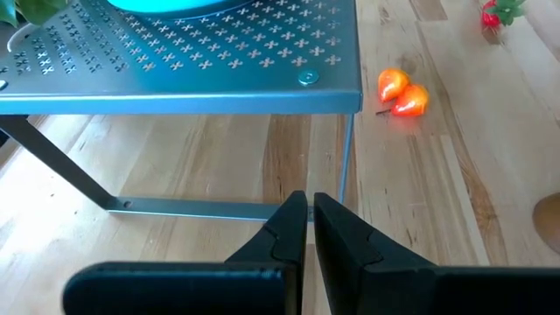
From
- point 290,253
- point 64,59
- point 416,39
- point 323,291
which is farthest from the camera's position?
point 416,39

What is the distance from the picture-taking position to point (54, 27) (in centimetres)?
19.1

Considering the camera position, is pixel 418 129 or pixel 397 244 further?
pixel 418 129

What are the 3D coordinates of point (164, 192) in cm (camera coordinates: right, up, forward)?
(-11.1, -3.2, 26.7)

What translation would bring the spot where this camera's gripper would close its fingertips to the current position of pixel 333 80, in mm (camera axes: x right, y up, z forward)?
(13, 53, 15)

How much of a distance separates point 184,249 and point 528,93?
364 millimetres

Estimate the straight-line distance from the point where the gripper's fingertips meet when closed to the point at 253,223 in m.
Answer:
0.137

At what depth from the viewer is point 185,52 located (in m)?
0.152

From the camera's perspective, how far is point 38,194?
0.285m

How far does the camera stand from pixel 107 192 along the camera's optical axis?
0.260m

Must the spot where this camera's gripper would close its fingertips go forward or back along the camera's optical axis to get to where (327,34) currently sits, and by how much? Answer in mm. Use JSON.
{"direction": "forward", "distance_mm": 36}

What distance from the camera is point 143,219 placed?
0.829 feet

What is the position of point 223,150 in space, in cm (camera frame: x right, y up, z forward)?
(-6.0, 1.0, 29.1)

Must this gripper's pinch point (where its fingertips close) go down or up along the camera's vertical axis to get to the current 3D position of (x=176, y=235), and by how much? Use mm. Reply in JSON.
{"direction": "down", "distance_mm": 46}

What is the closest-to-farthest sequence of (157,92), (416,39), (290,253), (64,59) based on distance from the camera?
(290,253) < (157,92) < (64,59) < (416,39)

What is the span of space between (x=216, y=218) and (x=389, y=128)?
18.6 cm

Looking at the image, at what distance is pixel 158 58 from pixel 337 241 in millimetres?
136

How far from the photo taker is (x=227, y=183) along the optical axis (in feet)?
0.870

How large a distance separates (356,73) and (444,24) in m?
0.340

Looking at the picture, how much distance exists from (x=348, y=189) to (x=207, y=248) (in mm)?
128

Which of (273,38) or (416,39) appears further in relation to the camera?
(416,39)

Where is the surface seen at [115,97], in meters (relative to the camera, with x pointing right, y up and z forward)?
(-0.082, 0.030, 0.137)

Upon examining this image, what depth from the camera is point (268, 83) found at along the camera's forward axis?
0.422ft

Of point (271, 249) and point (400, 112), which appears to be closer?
point (271, 249)

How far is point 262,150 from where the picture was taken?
0.284 m

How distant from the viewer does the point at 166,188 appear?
270 millimetres

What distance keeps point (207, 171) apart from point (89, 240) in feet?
0.386
